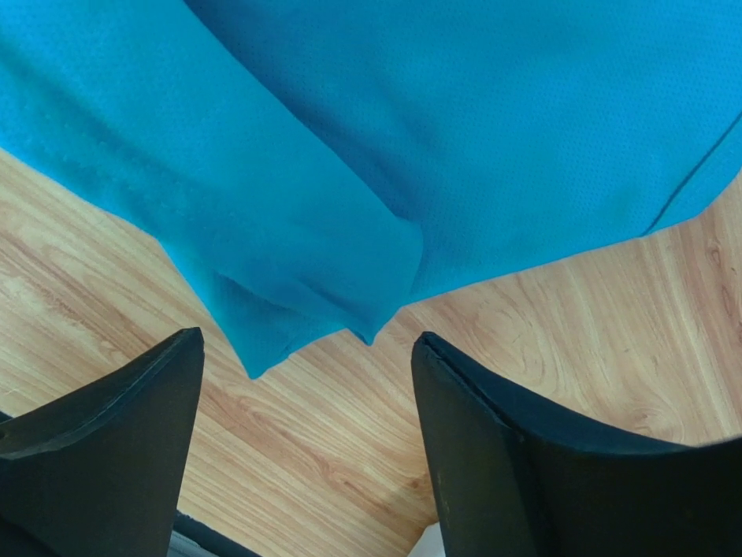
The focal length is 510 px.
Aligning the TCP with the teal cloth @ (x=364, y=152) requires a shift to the right.
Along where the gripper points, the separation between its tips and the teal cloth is 4.8 cm.
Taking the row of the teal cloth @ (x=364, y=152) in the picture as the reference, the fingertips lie below it.
